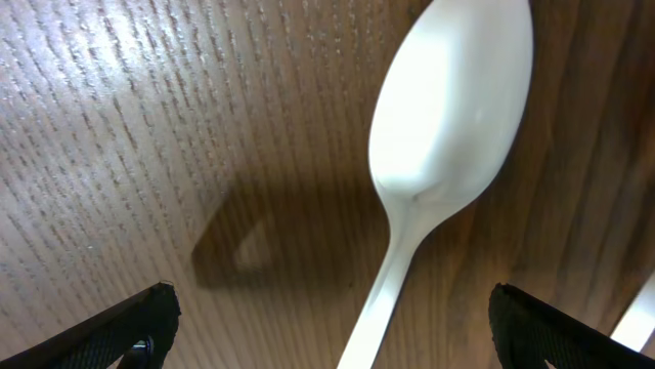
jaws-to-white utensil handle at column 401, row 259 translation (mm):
right: 23, up: 6, forward: 11
